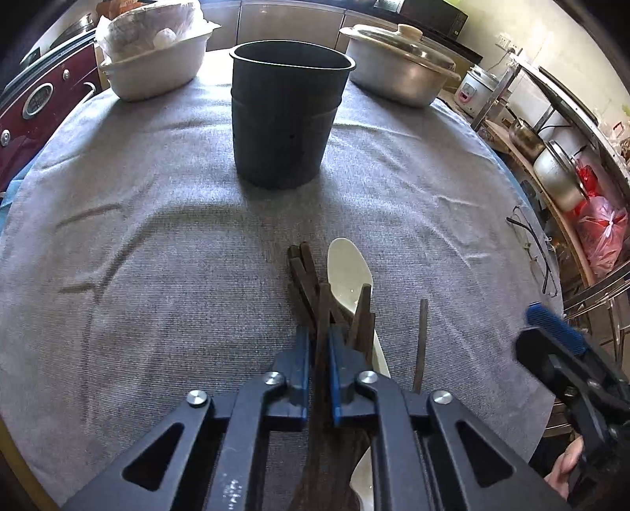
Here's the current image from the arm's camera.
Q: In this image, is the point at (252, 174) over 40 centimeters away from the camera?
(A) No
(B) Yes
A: A
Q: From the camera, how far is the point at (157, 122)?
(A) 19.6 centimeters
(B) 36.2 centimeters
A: A
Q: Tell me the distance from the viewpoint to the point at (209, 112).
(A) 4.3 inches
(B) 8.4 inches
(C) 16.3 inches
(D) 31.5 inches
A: B
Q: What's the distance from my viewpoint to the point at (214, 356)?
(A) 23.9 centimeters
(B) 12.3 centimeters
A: B
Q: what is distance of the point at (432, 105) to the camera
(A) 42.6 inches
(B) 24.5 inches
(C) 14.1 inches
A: C
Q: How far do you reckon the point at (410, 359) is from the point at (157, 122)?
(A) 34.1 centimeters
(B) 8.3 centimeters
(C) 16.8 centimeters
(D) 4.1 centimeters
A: A
